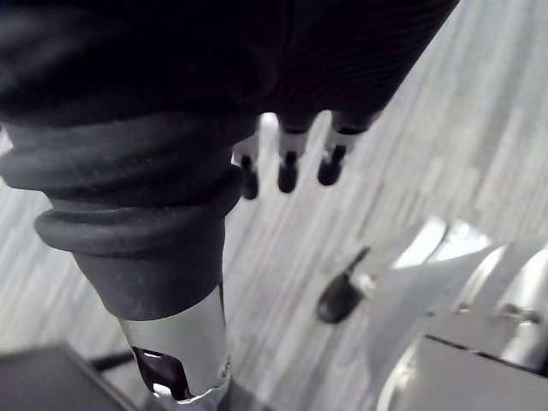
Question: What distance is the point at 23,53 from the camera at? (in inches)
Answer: Around 1.4 in.

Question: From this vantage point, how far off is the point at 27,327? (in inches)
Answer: Estimated at 30.8 in.

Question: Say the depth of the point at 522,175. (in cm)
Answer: I'd say 49.6 cm.

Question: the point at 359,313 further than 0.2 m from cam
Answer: Yes.

